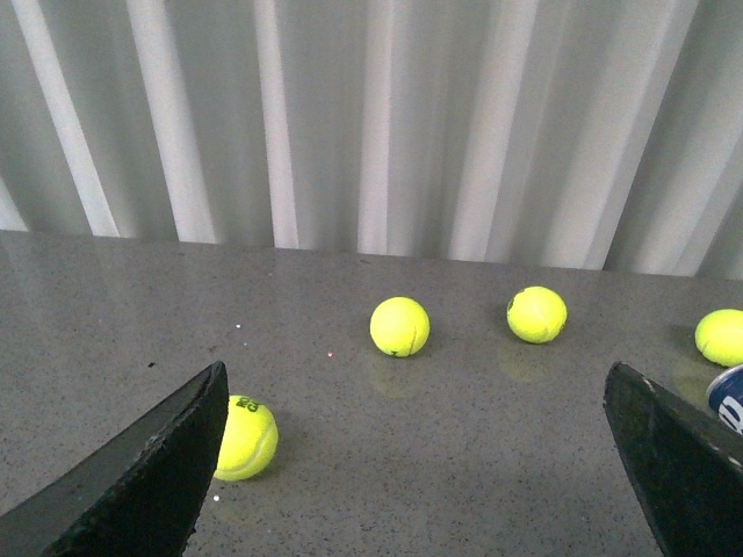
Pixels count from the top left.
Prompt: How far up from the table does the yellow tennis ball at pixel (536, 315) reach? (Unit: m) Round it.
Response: 0.06

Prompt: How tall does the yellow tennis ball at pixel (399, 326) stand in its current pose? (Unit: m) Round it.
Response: 0.06

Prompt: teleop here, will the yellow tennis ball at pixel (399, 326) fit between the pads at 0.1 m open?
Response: yes

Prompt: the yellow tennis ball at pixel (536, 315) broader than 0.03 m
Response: yes

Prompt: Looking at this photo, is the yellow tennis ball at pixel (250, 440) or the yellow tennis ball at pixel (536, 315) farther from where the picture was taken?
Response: yellow tennis ball at pixel (536, 315)

